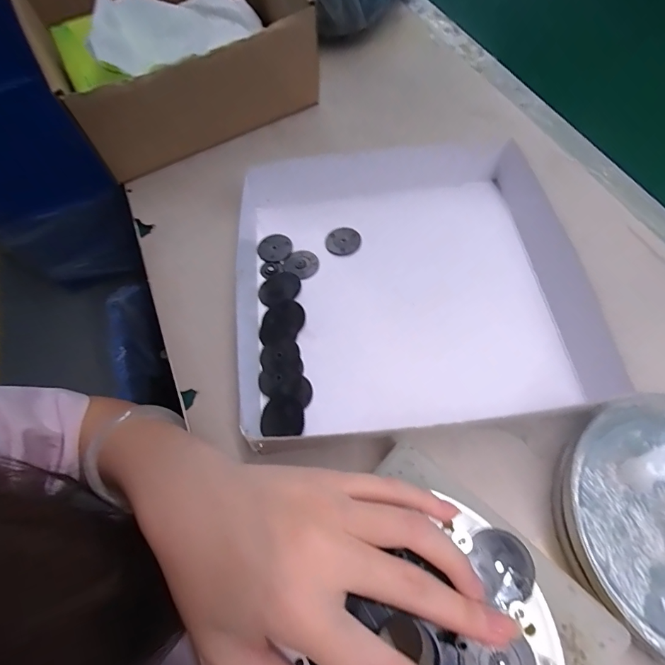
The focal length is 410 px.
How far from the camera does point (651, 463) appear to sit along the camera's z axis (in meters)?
0.207

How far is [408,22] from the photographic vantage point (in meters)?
0.450

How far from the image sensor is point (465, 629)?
0.149 metres

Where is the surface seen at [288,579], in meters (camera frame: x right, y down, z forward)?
(-0.015, 0.082, 0.136)

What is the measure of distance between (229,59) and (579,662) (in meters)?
0.429

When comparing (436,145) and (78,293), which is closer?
(436,145)

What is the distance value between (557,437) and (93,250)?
1.247 meters

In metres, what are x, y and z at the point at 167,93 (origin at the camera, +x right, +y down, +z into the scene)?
(-0.141, -0.205, 0.348)

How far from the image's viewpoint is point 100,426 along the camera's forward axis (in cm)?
26.7

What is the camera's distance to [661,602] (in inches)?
7.55

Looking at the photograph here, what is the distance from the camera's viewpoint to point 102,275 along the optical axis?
119.4cm

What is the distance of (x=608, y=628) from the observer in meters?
0.175

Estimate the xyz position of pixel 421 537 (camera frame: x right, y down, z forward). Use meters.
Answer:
(0.034, 0.077, 0.153)

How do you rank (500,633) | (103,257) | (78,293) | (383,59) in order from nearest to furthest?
(500,633)
(383,59)
(103,257)
(78,293)

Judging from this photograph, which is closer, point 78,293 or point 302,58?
point 302,58

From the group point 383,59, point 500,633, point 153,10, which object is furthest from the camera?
point 383,59

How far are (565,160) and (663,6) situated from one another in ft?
2.395

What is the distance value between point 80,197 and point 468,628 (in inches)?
38.42

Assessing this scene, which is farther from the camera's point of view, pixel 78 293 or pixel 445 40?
pixel 78 293

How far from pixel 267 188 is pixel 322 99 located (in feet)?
0.469

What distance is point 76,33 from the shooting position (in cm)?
35.4

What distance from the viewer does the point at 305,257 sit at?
0.309 m

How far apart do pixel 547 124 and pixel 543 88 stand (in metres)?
0.554
